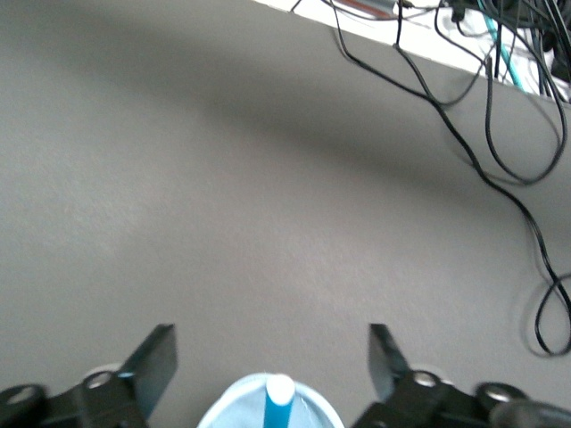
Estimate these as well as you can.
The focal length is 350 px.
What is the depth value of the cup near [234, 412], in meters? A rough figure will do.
The depth is 0.26 meters.
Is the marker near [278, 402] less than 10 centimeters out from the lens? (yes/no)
No.
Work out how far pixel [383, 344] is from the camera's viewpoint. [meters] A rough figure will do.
0.13 meters.
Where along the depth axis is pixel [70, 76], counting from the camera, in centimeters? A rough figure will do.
38 centimeters.
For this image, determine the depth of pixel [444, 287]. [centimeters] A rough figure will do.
The camera is 33 centimeters from pixel [444, 287].
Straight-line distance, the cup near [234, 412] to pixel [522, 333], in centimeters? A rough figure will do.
Close to 27 centimeters.
